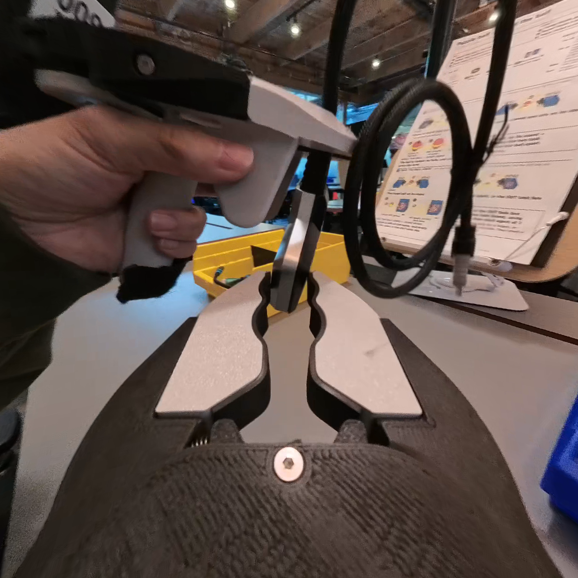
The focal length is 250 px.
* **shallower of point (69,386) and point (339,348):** point (339,348)
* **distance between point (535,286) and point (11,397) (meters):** 2.300
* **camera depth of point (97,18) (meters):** 0.128
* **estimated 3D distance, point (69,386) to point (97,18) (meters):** 0.353
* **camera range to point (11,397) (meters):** 0.153
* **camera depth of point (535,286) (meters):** 1.625
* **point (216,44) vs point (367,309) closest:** point (367,309)
